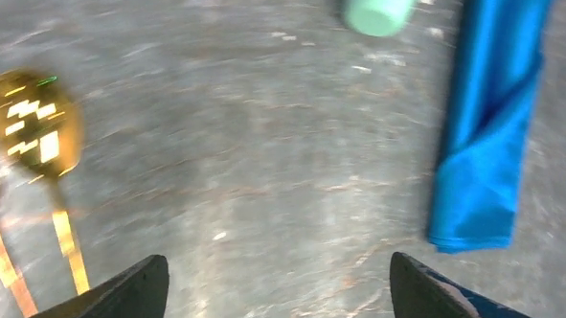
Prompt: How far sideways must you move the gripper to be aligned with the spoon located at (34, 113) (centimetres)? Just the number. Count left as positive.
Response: +11.3

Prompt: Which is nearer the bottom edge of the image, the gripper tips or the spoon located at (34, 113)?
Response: the gripper tips

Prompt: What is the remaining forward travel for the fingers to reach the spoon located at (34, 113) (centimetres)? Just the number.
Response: 7.8

